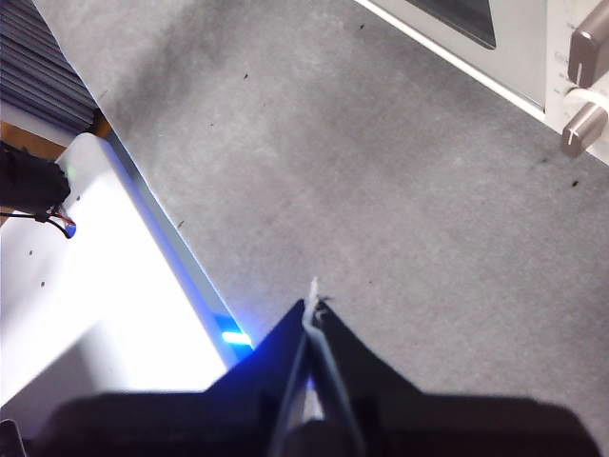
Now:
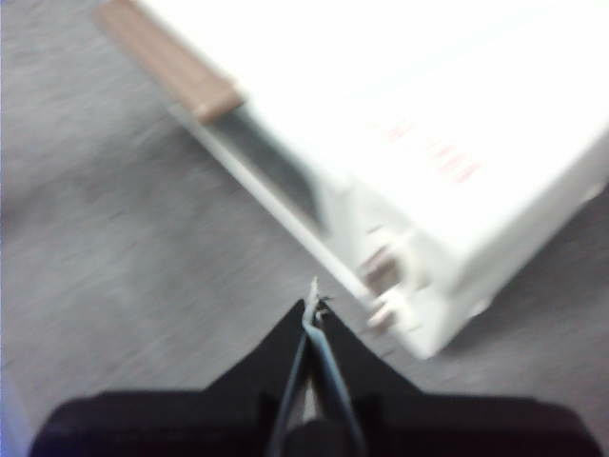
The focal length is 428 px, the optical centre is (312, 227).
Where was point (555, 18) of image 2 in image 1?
out of view
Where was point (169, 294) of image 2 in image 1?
[310, 147]
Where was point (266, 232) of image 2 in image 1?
[406, 66]
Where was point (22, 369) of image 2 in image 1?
[193, 228]
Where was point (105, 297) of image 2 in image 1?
[250, 157]
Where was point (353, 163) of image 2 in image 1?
out of view
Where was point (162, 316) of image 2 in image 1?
[306, 169]
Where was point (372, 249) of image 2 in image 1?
[572, 23]
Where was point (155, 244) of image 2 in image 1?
[288, 98]
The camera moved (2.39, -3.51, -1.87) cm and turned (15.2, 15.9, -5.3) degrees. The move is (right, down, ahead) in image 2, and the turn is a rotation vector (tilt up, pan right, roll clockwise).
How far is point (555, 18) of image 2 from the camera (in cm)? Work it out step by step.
In image 1: out of view, so can't triangulate
Depth ≈ 19.2 cm
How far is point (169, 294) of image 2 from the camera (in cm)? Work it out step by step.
In image 1: (310, 147)
Lens distortion: small
Without the rotation = (310, 147) rotated by (-15.2, -15.9, 5.3) degrees = (191, 256)
Shift in y = 256 - 294 = -38 px
Pixels from centre = 256 - 227 = 29 px
Depth = (focal length × move down - pixels from centre × move ahead) / shift = (428 × (-3.51) - 29 × (-1.87)) / (-38) = (-1502.28 - (-54.23)) / (-38) = -1448.05 / (-38) = 38.1 cm
